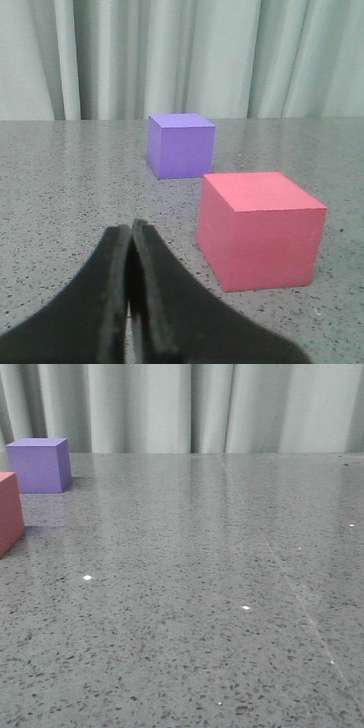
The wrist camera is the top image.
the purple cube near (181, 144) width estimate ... 8.0 centimetres.
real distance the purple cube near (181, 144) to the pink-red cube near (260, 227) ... 18.4 centimetres.
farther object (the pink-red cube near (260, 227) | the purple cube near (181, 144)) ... The purple cube.
